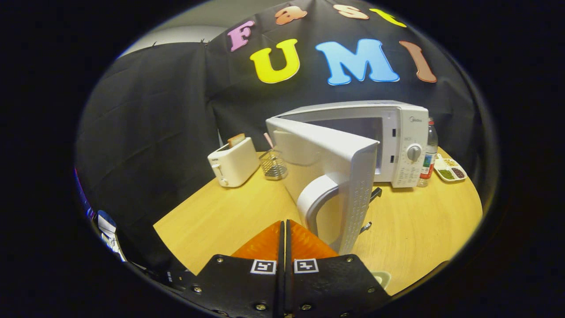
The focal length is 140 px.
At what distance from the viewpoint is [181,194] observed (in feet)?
2.402

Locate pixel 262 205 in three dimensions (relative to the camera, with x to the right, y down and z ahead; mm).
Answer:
(-70, 136, 406)

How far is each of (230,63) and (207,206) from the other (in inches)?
38.15

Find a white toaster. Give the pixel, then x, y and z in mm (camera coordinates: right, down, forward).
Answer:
(233, 163), at (-195, -6, 503)

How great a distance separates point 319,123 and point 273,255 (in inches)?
12.85

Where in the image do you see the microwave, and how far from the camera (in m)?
(397, 146), 0.254 m

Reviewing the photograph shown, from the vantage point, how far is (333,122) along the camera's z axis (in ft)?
1.069

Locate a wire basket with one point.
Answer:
(273, 166)

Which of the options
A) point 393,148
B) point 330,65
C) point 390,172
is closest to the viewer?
point 393,148

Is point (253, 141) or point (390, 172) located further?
point (253, 141)

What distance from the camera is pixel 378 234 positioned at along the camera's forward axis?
0.691 feet

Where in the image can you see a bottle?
(429, 152)

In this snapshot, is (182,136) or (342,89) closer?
(342,89)

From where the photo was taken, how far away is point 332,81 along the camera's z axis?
53.9cm

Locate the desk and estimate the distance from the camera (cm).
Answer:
(220,216), 38.5 cm

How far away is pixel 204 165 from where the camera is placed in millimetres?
894

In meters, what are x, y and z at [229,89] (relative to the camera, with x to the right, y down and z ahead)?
(-0.373, -0.563, 0.768)

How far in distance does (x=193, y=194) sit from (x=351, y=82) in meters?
0.927

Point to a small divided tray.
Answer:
(449, 169)

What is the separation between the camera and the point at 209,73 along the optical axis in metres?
0.731

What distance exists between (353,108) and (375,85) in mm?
407

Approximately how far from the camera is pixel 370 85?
0.466 metres

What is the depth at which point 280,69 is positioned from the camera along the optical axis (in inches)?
23.83
